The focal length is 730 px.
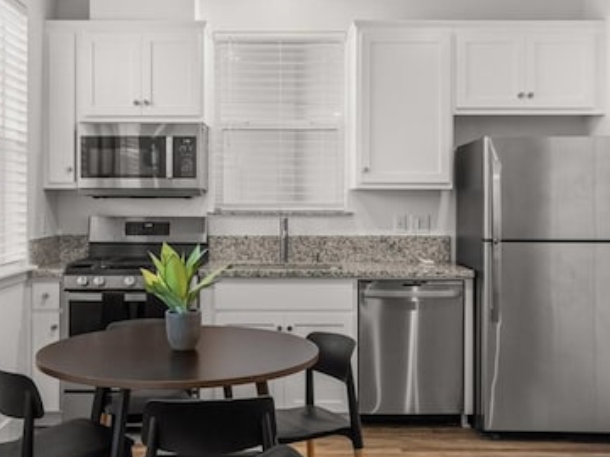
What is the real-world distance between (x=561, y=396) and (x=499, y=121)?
178 centimetres

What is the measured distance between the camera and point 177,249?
15.4ft

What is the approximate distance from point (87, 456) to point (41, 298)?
1894 mm

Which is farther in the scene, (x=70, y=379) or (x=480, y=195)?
(x=480, y=195)

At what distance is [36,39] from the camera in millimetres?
4262

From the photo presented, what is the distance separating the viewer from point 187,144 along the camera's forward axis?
4.36 m

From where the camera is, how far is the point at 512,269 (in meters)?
3.98

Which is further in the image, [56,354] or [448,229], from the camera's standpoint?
[448,229]

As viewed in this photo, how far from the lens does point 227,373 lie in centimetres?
231

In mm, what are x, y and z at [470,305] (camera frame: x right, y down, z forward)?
(955, 444, 4220)

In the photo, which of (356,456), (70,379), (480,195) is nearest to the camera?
(70,379)

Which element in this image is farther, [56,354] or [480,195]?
[480,195]

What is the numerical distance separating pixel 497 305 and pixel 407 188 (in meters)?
0.93

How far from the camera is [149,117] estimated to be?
4359 mm

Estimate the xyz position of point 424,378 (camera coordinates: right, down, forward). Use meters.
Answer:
(0.69, 0.86, 4.23)

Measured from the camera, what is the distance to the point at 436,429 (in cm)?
424

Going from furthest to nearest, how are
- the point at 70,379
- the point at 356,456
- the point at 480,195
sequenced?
1. the point at 480,195
2. the point at 356,456
3. the point at 70,379

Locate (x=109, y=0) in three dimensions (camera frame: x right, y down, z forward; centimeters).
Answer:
(-119, -139, 439)

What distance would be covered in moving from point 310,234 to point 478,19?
5.83 ft

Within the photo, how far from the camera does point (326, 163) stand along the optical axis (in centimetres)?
477

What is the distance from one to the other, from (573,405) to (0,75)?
355cm

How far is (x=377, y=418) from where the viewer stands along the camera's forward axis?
4.32 m

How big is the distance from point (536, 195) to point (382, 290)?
39.6 inches
